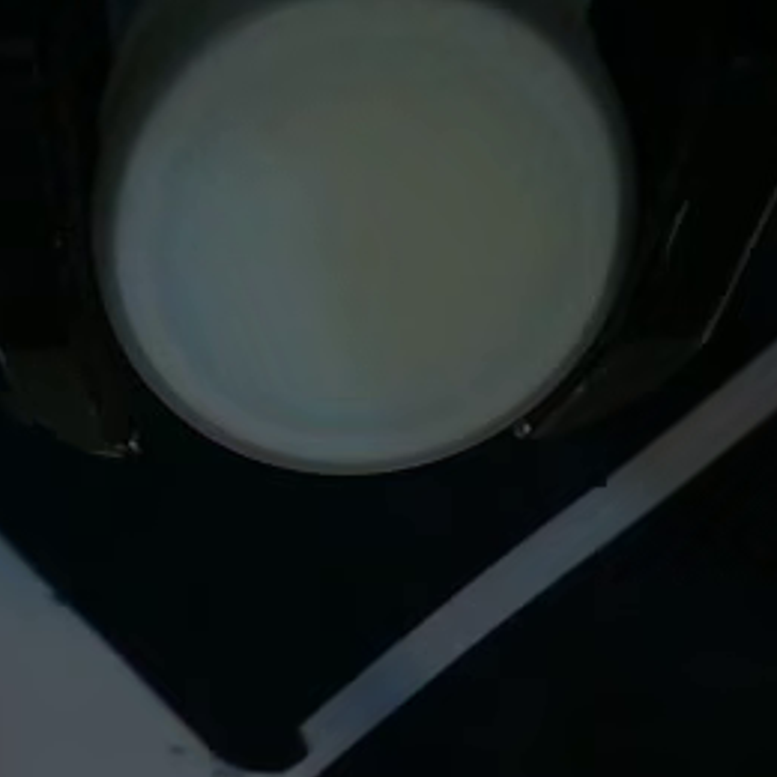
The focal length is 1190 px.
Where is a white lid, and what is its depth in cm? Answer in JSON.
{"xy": [366, 213], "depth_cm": 7.4}
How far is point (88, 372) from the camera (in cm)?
8.5
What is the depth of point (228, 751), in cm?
83.5
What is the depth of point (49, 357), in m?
0.083
